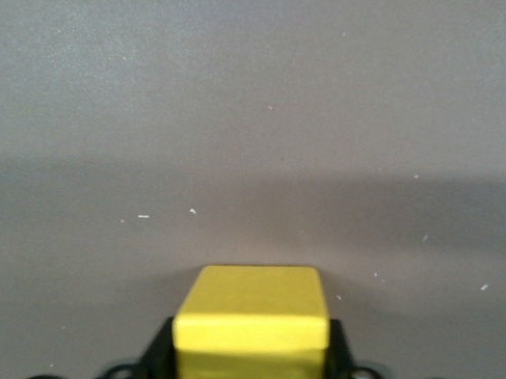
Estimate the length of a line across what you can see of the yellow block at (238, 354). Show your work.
True span: about 4.8 cm
Edge pixels: (178, 354), (324, 354)
Span in pixels = 324 - 178 = 146 px
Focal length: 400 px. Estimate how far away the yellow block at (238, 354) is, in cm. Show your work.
Distance = focal length * true span / span in pixels = 400 * 4.8 / 146 = 13.2 cm
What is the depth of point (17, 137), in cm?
16.9
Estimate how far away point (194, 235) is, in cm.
17.6
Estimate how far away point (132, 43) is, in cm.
16.2
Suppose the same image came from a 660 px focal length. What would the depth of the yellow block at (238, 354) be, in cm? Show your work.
Distance = focal length * true span / span in pixels = 660 * 4.8 / 146 = 21.7 cm
